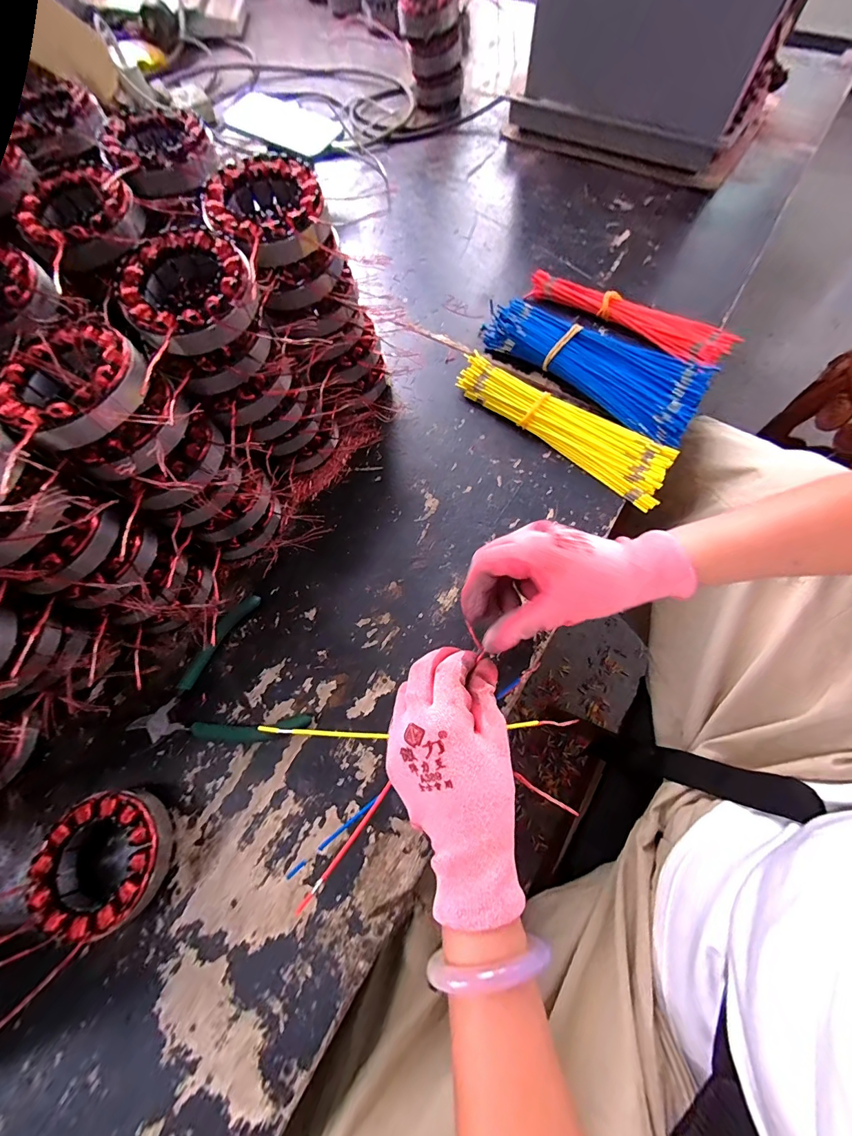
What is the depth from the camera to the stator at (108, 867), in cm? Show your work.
Opposite edges: (95, 794), (95, 942)
True size across the view ≈ 10.9 cm
Size in pixels = 942 − 794 = 148 px
Focal length ≈ 400 px
Depth = focal length × true size ÷ size in pixels = 400 × 10.9 ÷ 148 = 29.5 cm
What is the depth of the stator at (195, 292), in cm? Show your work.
Opposite edges: (115, 294), (258, 294)
True size across the view ≈ 10.0 cm
Size in pixels = 258 − 115 = 143 px
Depth = focal length × true size ÷ size in pixels = 400 × 10.0 ÷ 143 = 28.0 cm
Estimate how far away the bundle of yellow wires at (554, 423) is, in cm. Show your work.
Opposite edges: (456, 381), (663, 482)
True size across the view ≈ 24.6 cm
Size in pixels = √((663 − 456)² + (482 − 381)²) = 230 px
Depth = focal length × true size ÷ size in pixels = 400 × 24.6 ÷ 230 = 42.8 cm
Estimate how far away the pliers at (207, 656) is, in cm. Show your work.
Opposite edges: (158, 721), (312, 721)
True size across the view ≈ 13.1 cm
Size in pixels = 312 − 158 = 154 px
Depth = focal length × true size ÷ size in pixels = 400 × 13.1 ÷ 154 = 34.0 cm
